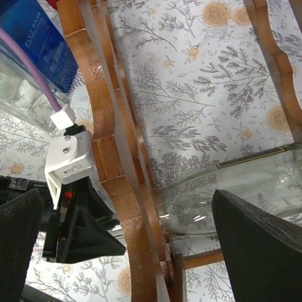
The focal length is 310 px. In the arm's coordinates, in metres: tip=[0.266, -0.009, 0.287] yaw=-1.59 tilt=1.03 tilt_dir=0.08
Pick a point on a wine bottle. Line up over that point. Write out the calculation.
Wine bottle: at (258, 183)
Where the gripper would land: (141, 198)
Offset right in the image ≈ 0.112 m
Offset up in the image ≈ 0.019 m
Image right, in the arm's axes = (cos(yaw), sin(yaw)) = (cos(-1.59), sin(-1.59)) = (-0.019, -1.000)
Image up, in the arm's axes = (-sin(yaw), cos(yaw)) = (1.000, -0.019)
Move = offset right × image right + offset up × image up = 0.112 × (-0.019, -1.000) + 0.019 × (1.000, -0.019) = (0.017, -0.112) m
Goal = tip + move = (0.266, -0.009) + (0.017, -0.112) = (0.283, -0.121) m
Distance to move = √(0.017² + (-0.112)²) = 0.113 m
Already lined up (within 0.02 m)? 0.113 ≥ 0.02, so no
